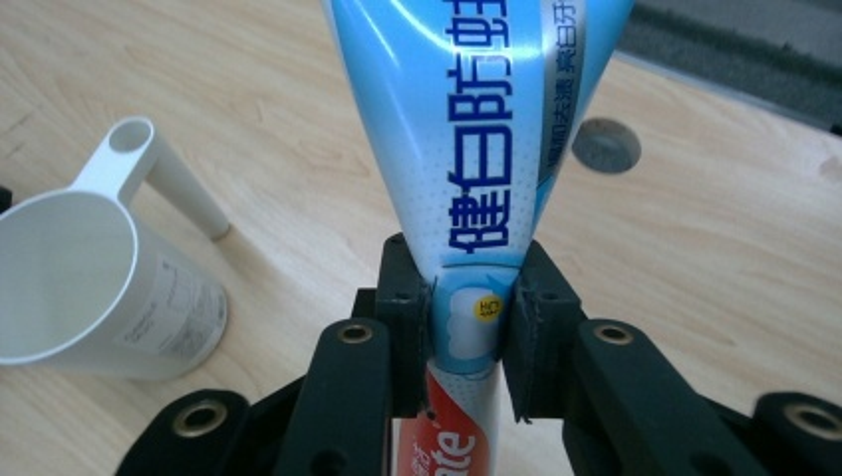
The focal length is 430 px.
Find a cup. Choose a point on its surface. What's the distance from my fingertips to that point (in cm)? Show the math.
Where the fingertips would meet: pixel (454, 262), depth ≈ 11.2 cm
Cup: pixel (116, 310), depth ≈ 16.9 cm
Ahead = object depth - fingertip depth = 16.9 - 11.2 = 5.7 cm
Right of the fingertips ≈ -12.9 cm
Down from the fingertips ≈ 2.2 cm
Distance = √(ahead² + right² + down²) = √(5.7² + (-12.9)² + 2.2²) = 14.3 cm
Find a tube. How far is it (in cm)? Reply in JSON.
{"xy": [475, 72], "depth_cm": 7.0}
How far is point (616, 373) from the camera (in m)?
0.061
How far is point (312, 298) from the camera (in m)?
0.265
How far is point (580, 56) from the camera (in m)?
0.073
